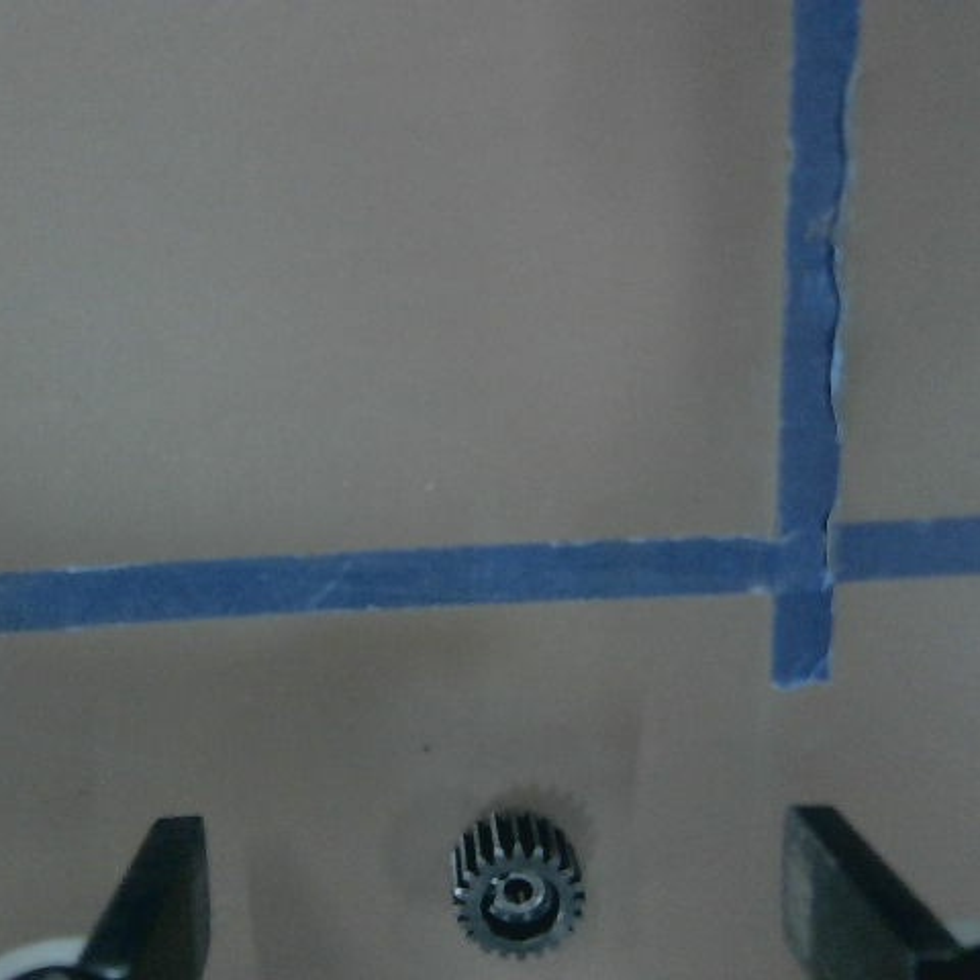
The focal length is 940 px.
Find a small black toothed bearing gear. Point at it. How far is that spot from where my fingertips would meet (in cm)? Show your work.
Where the fingertips would meet: pixel (486, 832), depth ≈ 16.0 cm
Small black toothed bearing gear: pixel (519, 893), depth ≈ 16.0 cm
Forward = object depth - fingertip depth = 16.0 - 16.0 = 0.0 cm
Right of the fingertips ≈ 0.6 cm
Down from the fingertips ≈ 1.0 cm
Distance = √(forward² + right² + down²) = √(0.0² + 0.6² + 1.0²) = 1.2 cm
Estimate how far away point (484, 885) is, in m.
0.155
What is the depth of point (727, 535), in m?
0.153
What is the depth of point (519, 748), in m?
0.160
